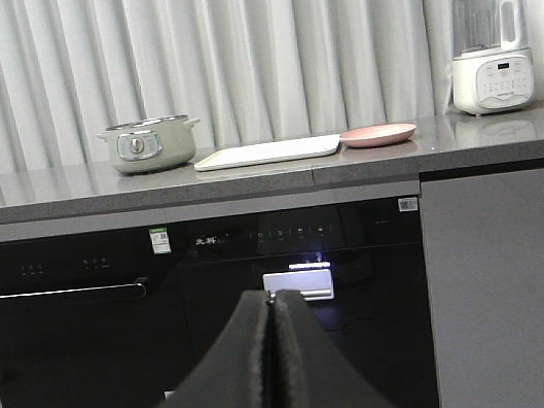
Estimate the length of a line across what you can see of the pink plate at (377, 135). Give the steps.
Actual span ≈ 17.8 cm
Opposite edges: (340, 140), (414, 131)
Apparent span = sqrt((414 - 340)^2 + (140 - 131)^2) = 75 px
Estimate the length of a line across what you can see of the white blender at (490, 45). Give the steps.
Actual span ≈ 21.1 cm
Opposite edges: (454, 49), (526, 42)
Apparent span = sqrt((526 - 454)^2 + (49 - 42)^2) = 72 px
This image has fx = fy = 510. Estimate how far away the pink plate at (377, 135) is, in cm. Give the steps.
Depth = focal length * actual span / apparent span = 510 * 17.8 / 75 = 121.0 cm
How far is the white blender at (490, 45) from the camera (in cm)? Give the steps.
Depth = focal length * actual span / apparent span = 510 * 21.1 / 72 = 149.5 cm
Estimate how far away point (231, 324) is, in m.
0.097
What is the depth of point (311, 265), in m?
1.189
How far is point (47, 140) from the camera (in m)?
1.938
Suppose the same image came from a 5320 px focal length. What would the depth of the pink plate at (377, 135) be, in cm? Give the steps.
Depth = focal length * actual span / apparent span = 5320 * 17.8 / 75 = 1262.6 cm
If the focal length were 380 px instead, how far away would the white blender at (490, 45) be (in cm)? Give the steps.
Depth = focal length * actual span / apparent span = 380 * 21.1 / 72 = 111.4 cm
